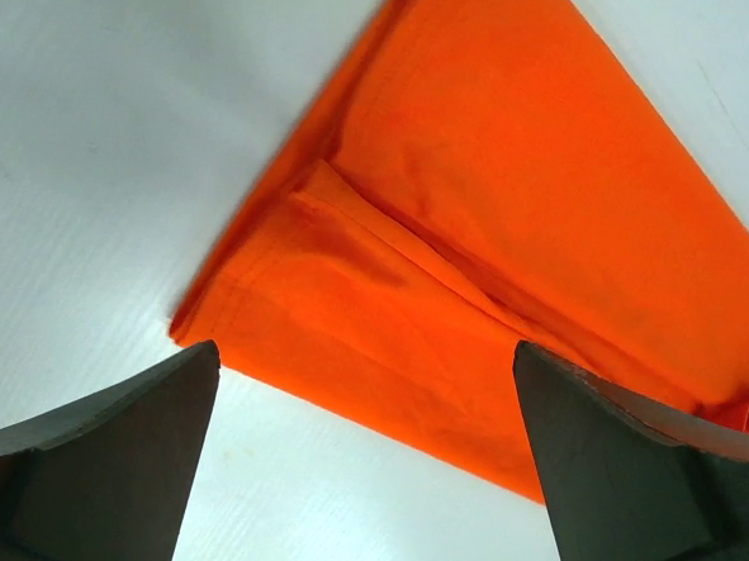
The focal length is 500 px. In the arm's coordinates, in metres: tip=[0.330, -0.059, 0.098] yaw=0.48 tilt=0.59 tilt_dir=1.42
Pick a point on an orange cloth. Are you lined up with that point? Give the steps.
Orange cloth: pixel (482, 191)
Spot straight below the gripper: (298, 261)
Offset right in the picture ≈ 0.091 m
Offset up in the picture ≈ 0.024 m
Picture right, in the arm's axes = (cos(yaw), sin(yaw)) = (cos(0.48), sin(0.48)) = (0.887, 0.462)
Picture up, in the arm's axes = (-sin(yaw), cos(yaw)) = (-0.462, 0.887)
Move = offset right × picture right + offset up × picture up = 0.091 × (0.887, 0.462) + 0.024 × (-0.462, 0.887) = (0.070, 0.063) m
New position = tip + move = (0.330, -0.059) + (0.070, 0.063) = (0.400, 0.004) m
Distance to move = √(0.070² + 0.063²) = 0.094 m
Lined up (within 0.02 m)? 0.094 ≥ 0.02, so no
